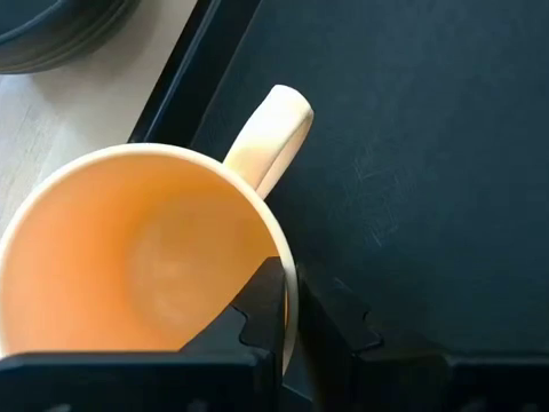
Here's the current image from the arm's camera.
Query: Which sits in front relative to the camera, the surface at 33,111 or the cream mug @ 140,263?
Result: the cream mug @ 140,263
